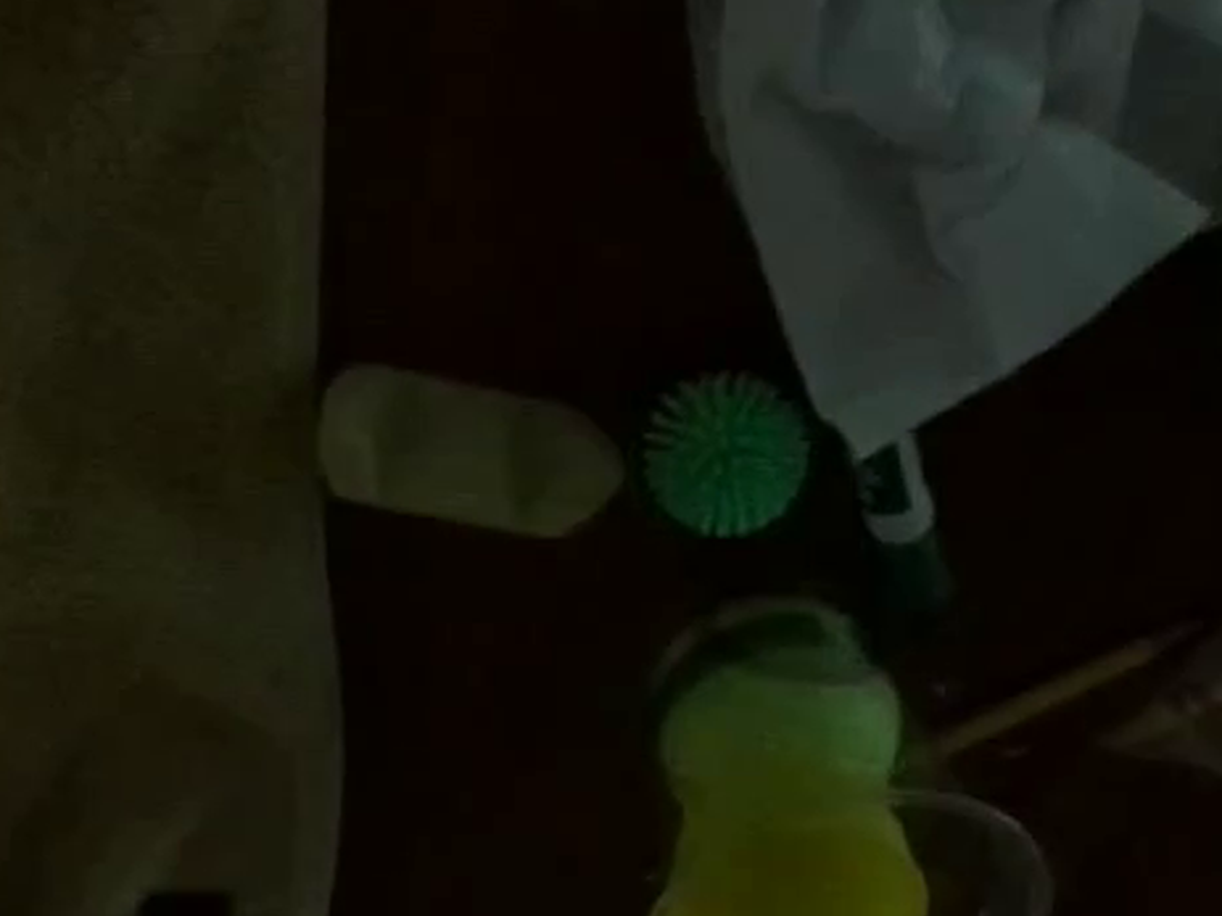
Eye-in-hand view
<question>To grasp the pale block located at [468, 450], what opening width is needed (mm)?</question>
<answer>33 mm</answer>
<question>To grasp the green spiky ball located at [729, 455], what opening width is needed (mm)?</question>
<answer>39 mm</answer>
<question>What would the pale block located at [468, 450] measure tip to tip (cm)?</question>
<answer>7.5 cm</answer>
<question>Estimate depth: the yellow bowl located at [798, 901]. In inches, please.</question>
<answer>17.8 in</answer>
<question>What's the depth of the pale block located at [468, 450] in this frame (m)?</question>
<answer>0.451 m</answer>
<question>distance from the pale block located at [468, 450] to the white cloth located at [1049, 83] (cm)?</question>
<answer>14.6 cm</answer>
